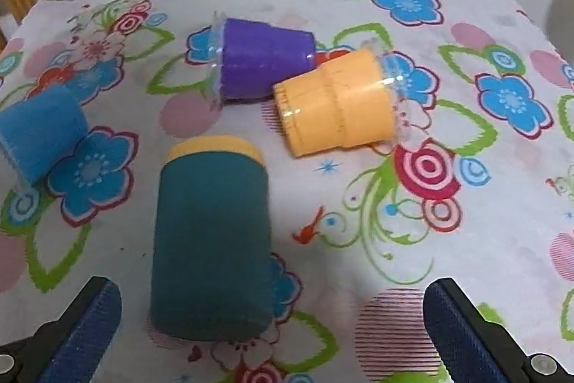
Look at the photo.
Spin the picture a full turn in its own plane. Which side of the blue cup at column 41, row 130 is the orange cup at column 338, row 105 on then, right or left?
Right
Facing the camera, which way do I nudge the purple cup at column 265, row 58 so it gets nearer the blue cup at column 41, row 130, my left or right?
Right
